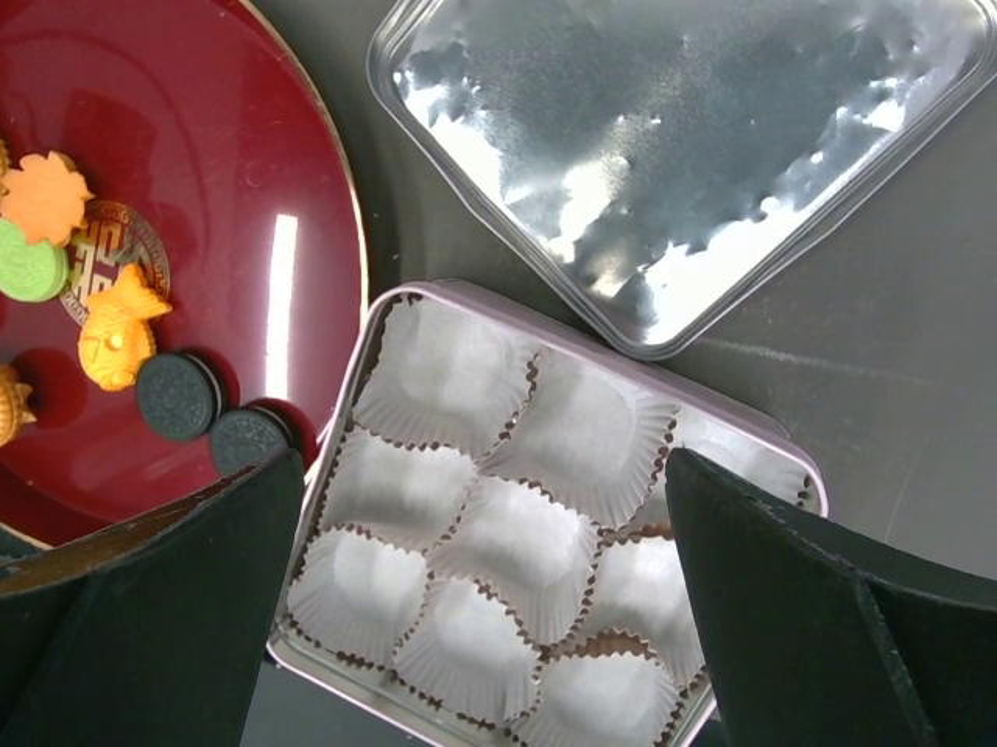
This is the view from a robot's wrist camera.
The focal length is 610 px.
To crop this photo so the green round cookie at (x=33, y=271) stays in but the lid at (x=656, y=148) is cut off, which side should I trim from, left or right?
right
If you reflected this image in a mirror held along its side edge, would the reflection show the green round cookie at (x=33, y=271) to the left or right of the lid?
right
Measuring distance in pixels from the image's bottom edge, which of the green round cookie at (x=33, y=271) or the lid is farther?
the lid
